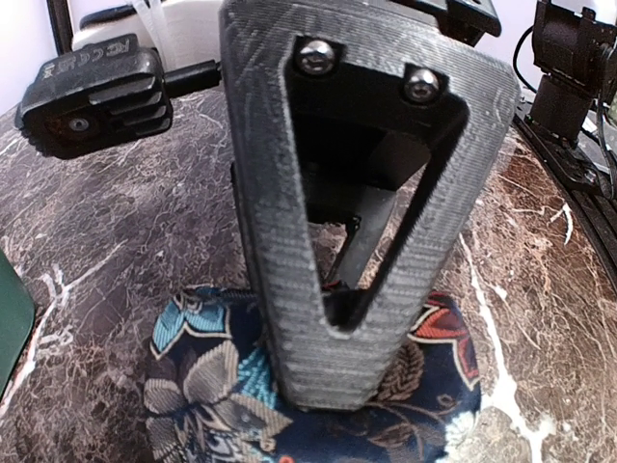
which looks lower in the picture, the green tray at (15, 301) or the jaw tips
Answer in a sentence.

The jaw tips are lower in the picture.

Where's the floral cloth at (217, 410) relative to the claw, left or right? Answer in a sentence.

Horizontally, the floral cloth is offset from the gripper to the left.

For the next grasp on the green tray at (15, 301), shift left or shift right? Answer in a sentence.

The side of the gripper that the green tray is on is the left.

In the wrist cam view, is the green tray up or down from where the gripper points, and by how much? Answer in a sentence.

Seen from the wrist camera, the green tray sits off the gripper axis vertically, at 13 mm up.

